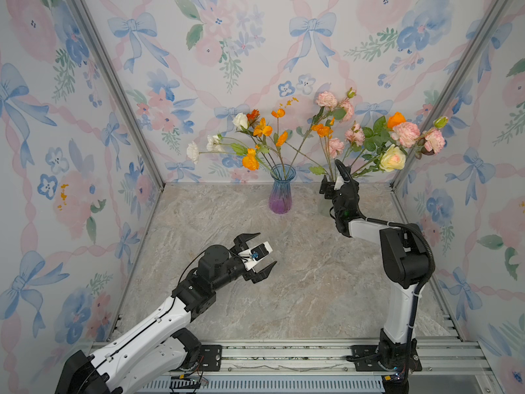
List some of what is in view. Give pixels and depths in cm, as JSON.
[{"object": "blue purple glass vase", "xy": [280, 202], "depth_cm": 108.3}, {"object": "orange-red gerbera flower stem", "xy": [252, 118], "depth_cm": 88.6}, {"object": "white lisianthus flower stem", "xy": [216, 143], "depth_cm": 81.1}, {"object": "pink carnation flower spray", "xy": [345, 112], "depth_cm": 90.7}, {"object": "white rose flower stem", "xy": [241, 120], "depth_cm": 83.8}]
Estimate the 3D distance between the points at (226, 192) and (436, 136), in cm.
85.2
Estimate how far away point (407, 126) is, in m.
0.694
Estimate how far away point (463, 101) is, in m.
0.856
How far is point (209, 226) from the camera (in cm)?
107.5
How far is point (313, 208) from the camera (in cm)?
113.9
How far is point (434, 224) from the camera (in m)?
0.995
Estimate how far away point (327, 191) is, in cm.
91.9
